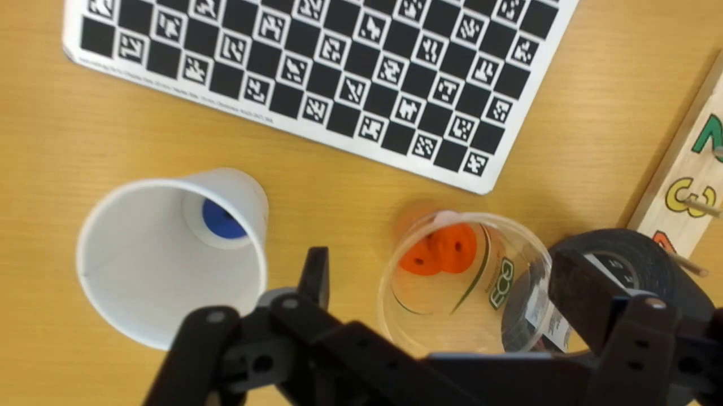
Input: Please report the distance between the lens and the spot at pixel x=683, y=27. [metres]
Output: 0.289 m
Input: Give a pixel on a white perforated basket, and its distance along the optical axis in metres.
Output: I can't find the white perforated basket in this picture.
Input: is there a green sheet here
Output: no
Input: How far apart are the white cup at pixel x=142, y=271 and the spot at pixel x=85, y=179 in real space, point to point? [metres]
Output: 0.105 m
